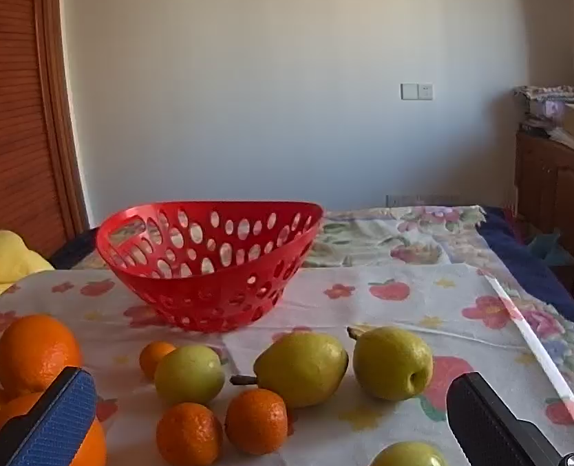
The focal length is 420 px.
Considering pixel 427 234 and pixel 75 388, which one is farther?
pixel 427 234

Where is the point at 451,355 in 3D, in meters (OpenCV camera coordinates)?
(0.151, 0.111, 0.355)

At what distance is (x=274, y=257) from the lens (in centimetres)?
35.8

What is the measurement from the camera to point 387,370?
0.290m

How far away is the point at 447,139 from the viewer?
7.041 ft

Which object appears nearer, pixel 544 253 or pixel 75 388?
pixel 75 388

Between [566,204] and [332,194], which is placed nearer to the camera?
[566,204]

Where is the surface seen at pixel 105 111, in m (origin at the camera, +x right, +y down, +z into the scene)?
(-1.045, -0.714, 2.231)

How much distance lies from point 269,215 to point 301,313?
14.8cm

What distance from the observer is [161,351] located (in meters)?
0.345

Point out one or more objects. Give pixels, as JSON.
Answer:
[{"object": "red perforated basket", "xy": [210, 268]}]

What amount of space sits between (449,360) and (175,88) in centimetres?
216.4

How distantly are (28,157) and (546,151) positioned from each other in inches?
85.57

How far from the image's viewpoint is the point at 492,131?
2101 mm

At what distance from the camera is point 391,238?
4.397 feet

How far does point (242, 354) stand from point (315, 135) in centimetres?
194.3

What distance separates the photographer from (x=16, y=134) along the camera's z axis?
3.558 ft

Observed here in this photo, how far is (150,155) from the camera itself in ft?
7.585
